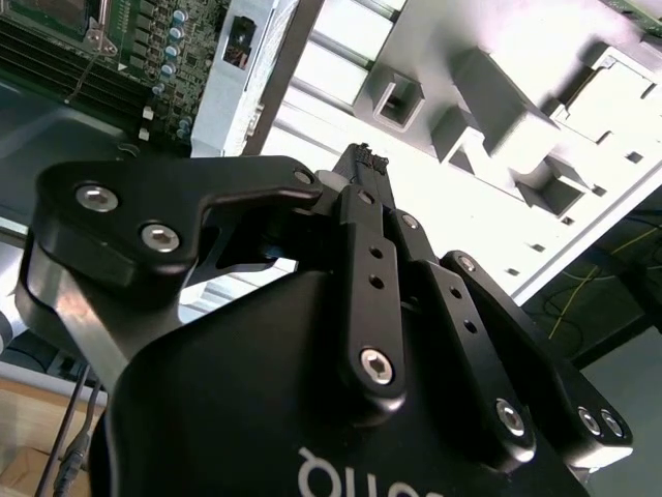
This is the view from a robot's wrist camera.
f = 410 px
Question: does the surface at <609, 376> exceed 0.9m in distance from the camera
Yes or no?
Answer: Yes

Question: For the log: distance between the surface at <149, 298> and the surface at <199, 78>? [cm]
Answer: 29.7cm

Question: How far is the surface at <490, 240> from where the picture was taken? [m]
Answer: 0.434m

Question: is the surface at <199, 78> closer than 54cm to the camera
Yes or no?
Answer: Yes

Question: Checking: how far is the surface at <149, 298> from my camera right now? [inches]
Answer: 2.9in

